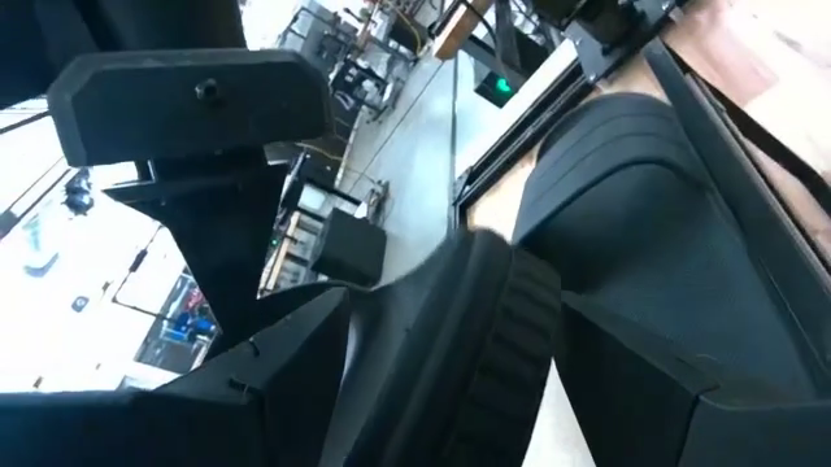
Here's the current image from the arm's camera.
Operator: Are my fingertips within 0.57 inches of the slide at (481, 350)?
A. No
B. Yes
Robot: A. No
